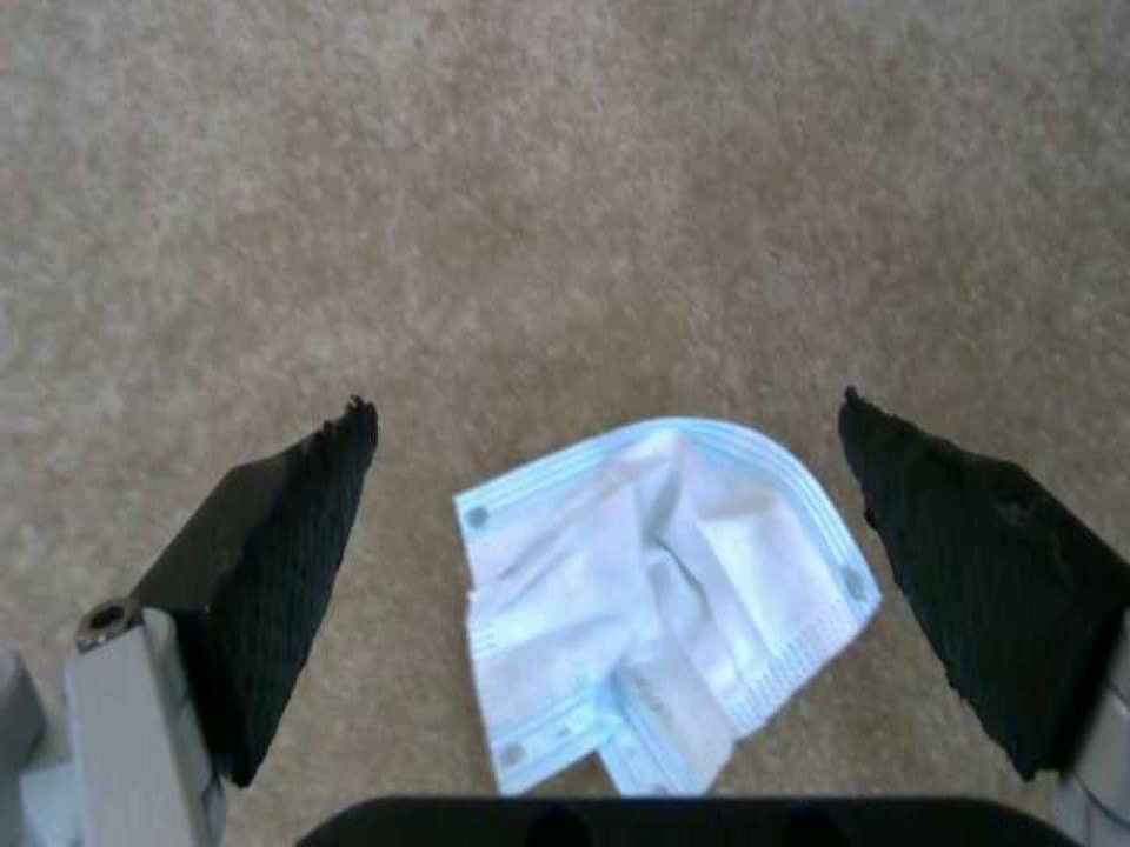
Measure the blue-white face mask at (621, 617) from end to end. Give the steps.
Real size ≈ 12.2 cm
Opposite edges: (471, 650), (866, 566)
Apparent size = √((866 − 471)² + (650 − 566)²) = 404 px
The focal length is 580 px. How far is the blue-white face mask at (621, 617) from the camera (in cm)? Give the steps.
Depth = focal length × real size ÷ apparent size = 580 × 12.2 ÷ 404 = 17.5 cm
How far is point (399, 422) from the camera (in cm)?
22.8
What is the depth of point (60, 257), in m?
0.255
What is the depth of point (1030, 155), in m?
0.247
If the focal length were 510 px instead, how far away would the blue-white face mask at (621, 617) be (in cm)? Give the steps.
Depth = focal length × real size ÷ apparent size = 510 × 12.2 ÷ 404 = 15.4 cm
